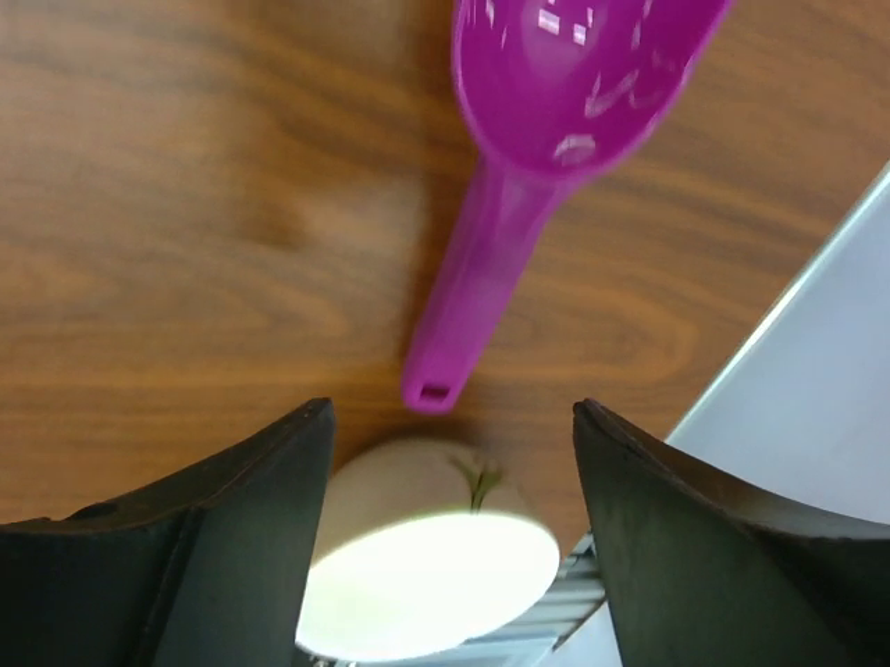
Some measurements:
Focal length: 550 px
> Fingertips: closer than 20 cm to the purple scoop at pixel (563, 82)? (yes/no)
Yes
